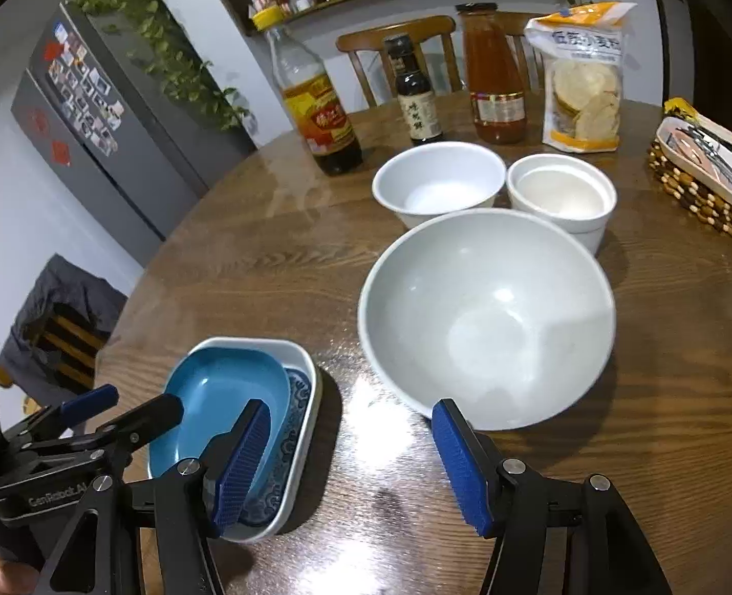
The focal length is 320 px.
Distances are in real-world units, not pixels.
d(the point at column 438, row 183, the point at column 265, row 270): 20.2 centimetres
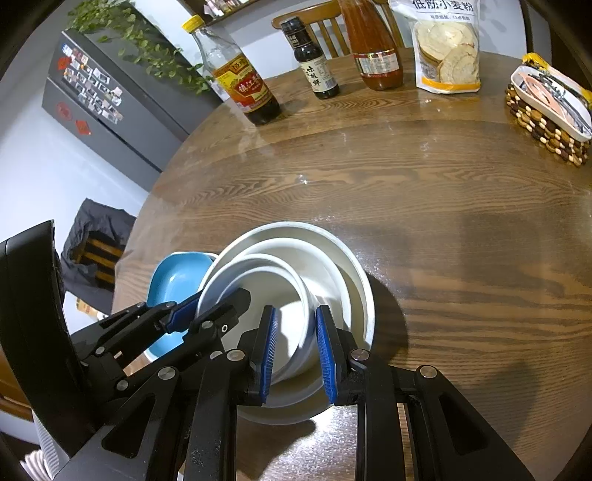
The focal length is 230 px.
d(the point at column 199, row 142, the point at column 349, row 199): 44.4 centimetres
